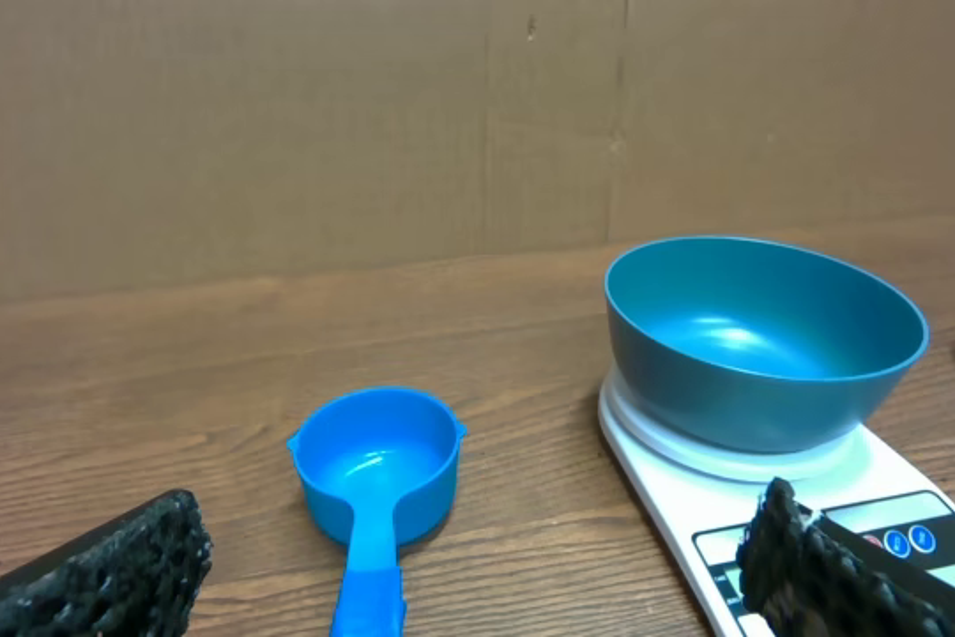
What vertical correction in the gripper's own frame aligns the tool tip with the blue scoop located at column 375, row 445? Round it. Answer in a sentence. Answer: For the arm to point straight at the blue scoop located at column 375, row 445, its up/down shift in gripper coordinates is 0.15 m down.
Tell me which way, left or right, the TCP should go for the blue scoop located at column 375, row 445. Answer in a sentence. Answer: It's left for the blue scoop located at column 375, row 445.
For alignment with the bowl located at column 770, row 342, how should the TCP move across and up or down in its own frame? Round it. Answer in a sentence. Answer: Aligning the claw with the bowl located at column 770, row 342 in the gripper frame takes 0.19 m to the right and 0.11 m down.
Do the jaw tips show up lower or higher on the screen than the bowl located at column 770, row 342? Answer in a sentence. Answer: In the photo, the jaw tips appear lower than the bowl located at column 770, row 342.
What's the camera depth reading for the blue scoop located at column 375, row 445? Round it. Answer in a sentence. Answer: The depth is 0.34 m.
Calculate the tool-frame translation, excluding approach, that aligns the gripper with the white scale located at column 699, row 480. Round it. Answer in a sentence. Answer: It's 0.11 m to the right and 0.14 m down in the gripper's frame.
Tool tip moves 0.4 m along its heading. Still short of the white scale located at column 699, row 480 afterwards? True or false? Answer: false
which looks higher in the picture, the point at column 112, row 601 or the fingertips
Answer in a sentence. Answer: In the picture, the fingertips appear higher than the point at column 112, row 601.
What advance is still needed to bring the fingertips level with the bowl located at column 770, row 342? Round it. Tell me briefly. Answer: The bowl located at column 770, row 342: 0.27 m.
